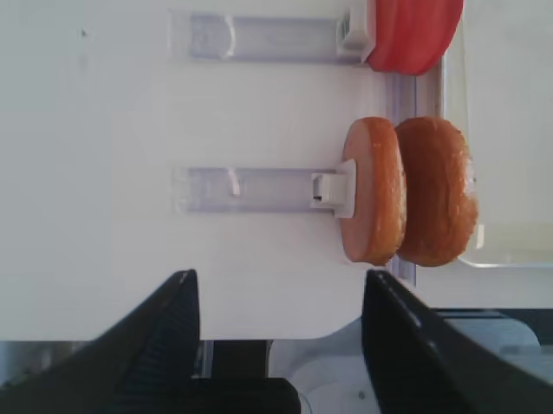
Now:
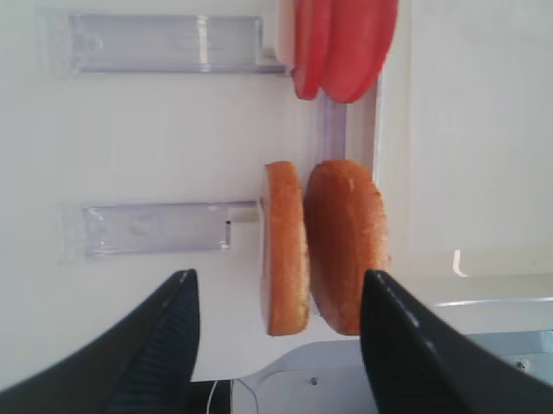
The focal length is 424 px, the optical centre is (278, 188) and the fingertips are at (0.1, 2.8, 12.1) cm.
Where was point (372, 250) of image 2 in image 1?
[459, 170]
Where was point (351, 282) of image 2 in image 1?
[441, 202]
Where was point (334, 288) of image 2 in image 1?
[420, 221]
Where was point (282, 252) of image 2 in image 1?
[383, 169]
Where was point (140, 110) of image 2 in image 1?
[242, 90]
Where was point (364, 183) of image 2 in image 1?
[446, 123]
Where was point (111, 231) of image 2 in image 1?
[211, 190]
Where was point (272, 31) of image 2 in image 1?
[360, 16]
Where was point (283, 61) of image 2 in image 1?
[368, 39]
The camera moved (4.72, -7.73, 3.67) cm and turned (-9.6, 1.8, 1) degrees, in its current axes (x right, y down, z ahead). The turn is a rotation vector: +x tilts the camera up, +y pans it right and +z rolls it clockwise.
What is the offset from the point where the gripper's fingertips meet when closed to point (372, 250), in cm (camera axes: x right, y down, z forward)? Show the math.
In image 1: (459, 170)
Lens distortion: small
With the camera's turn undone = (459, 170) rotated by (9.6, -1.8, -1) degrees = (446, 95)
Parallax in y = 95 - 250 = -155 px
Pixels from centre = 95 - 188 = -93 px
Depth = (focal length · move down - pixels from centre · move ahead) / parallax = (424 · (-7.73) - (-93) · 3.67) / (-155) = (-3277.52 - (-341.31)) / (-155) = -2936.21 / (-155) = 18.9 cm
Right of the camera = (x - centre x) · depth / focal length = (372 - 278) · 18.9 / 424 = 4.2 cm
Down from the camera = (y - centre y) · depth / focal length = (250 - 188) · 18.9 / 424 = 2.8 cm
From the fingertips = (right, down, depth) - fingertips = (4.2, 2.8, 18.9) - (0.1, 2.8, 12.1) = (4.1, 0.0, 6.8) cm
Between the fingers? no
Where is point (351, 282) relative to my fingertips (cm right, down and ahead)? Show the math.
In image 1: (441, 202)
Lens distortion: small
With the camera's turn undone = (441, 202) rotated by (9.6, -1.8, -1) degrees = (427, 128)
Parallax in y = 128 - 282 = -154 px
Pixels from centre = 128 - 188 = -60 px
Depth = (focal length · move down - pixels from centre · move ahead) / parallax = (424 · (-7.73) - (-60) · 3.67) / (-154) = (-3277.52 - (-220.2)) / (-154) = -3057.32 / (-154) = 19.9 cm
Right of the camera = (x - centre x) · depth / focal length = (351 - 278) · 19.9 / 424 = 3.4 cm
Down from the camera = (y - centre y) · depth / focal length = (282 - 188) · 19.9 / 424 = 4.4 cm
From the fingertips = (right, down, depth) - fingertips = (3.4, 4.4, 19.9) - (0.1, 2.8, 12.1) = (3.3, 1.6, 7.8) cm
Between the fingers? no
